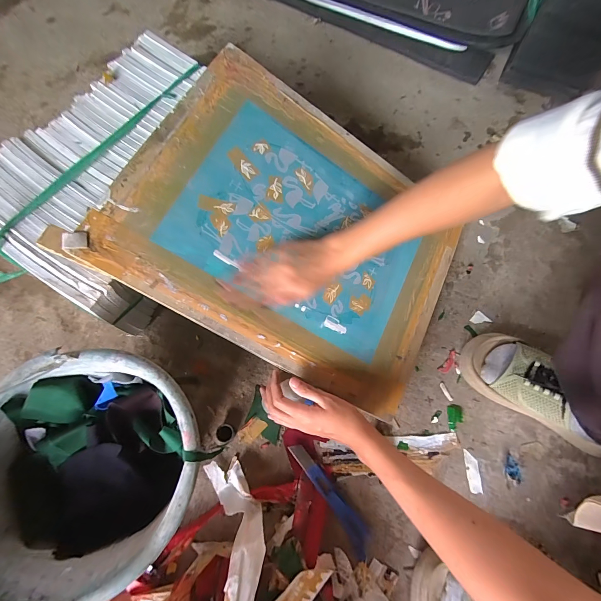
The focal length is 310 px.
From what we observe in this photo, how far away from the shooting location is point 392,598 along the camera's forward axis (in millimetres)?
401

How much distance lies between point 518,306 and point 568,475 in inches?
10.20

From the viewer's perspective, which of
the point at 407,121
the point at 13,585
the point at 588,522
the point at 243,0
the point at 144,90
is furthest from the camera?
the point at 243,0

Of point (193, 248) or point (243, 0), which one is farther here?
point (243, 0)

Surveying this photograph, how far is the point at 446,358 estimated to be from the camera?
503 mm

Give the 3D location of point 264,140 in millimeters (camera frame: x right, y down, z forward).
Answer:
(-51, -228, 437)

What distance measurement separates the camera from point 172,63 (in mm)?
513

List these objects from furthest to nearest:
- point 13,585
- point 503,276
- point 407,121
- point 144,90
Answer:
point 407,121 > point 503,276 > point 144,90 > point 13,585

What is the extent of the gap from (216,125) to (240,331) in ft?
0.926

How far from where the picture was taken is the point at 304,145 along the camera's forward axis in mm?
459

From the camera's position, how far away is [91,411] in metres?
0.371

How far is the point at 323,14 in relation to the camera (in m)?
0.748

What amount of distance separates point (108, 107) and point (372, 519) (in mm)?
736

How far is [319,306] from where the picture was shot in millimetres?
434

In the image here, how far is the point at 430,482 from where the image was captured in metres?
0.311

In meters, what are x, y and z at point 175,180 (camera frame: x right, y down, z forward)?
(-0.159, -0.153, 0.390)

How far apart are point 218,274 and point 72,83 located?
67.6 centimetres

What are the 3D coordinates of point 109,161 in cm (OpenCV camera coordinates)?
(-28.2, -20.4, 45.3)

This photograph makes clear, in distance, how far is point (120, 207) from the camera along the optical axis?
0.366 meters

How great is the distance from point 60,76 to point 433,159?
2.778 feet

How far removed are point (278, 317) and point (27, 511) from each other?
362 mm

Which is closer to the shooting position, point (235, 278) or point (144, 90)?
point (235, 278)

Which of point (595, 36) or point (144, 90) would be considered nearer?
point (144, 90)
